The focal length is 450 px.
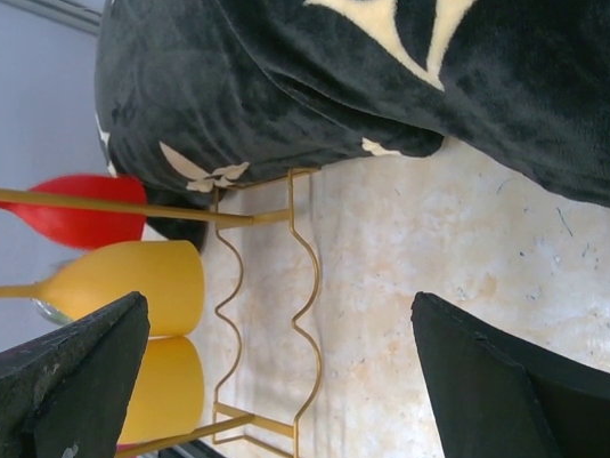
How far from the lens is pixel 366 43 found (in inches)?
11.26

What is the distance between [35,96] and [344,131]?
0.660 meters

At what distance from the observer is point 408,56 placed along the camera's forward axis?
27.6 centimetres

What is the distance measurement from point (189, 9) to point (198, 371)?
29.8cm

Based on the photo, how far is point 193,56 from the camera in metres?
0.392

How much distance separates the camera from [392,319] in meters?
0.438

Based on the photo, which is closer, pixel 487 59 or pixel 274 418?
pixel 487 59

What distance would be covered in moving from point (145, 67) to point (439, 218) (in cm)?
31.9

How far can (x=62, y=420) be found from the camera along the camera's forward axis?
0.089 meters

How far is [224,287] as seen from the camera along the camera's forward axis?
0.647m

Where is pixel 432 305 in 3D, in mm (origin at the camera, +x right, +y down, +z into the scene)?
(37, 22, 131)

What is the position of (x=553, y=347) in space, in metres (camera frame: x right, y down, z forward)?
(0.186, 0.089, 0.335)

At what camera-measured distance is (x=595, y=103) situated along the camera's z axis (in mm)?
240

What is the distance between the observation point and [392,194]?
450 mm

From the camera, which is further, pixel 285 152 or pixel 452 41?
pixel 285 152

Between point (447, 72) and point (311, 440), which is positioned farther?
point (311, 440)

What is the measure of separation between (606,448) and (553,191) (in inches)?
11.78
